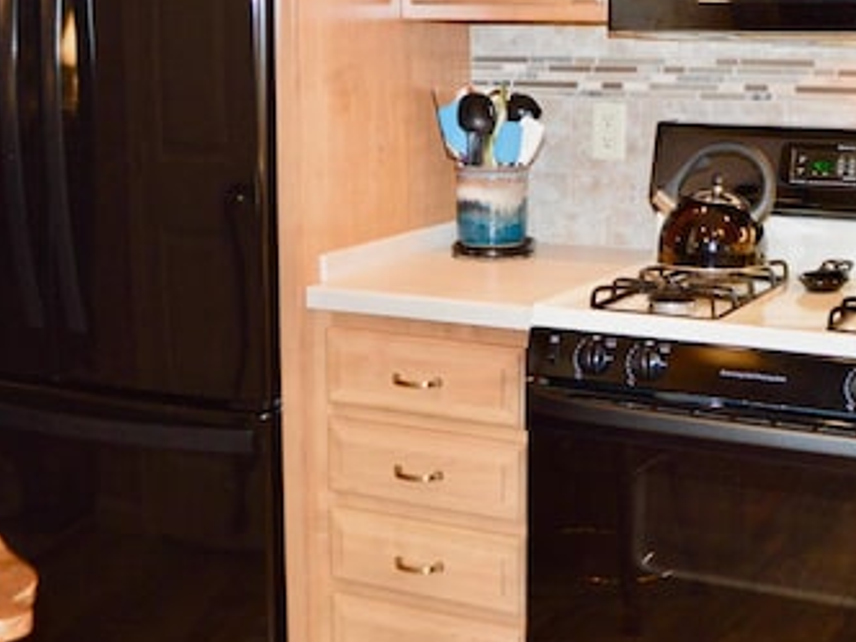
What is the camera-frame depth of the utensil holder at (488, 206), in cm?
264.8
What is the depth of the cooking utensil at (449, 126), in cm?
264.5
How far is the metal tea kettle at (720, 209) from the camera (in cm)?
243.6
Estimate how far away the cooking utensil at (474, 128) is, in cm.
260.7
